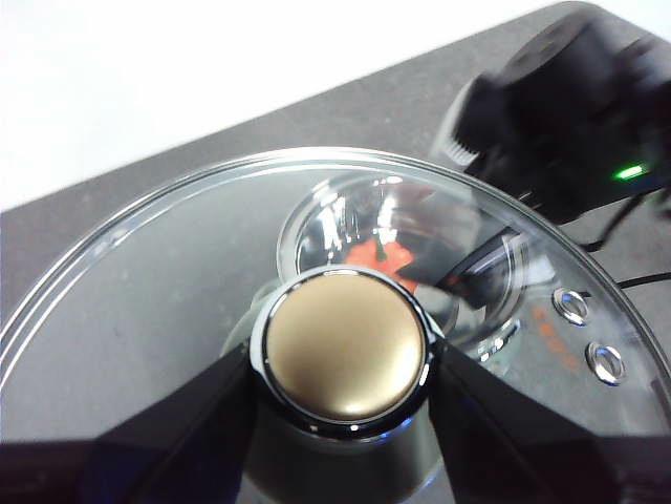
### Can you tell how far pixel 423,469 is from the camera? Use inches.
4.6 in

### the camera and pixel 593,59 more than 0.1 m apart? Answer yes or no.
yes

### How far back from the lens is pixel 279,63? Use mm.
772 mm

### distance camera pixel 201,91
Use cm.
73.4 cm

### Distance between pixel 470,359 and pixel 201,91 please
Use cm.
72.2 cm

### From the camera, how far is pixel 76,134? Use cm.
67.7 cm

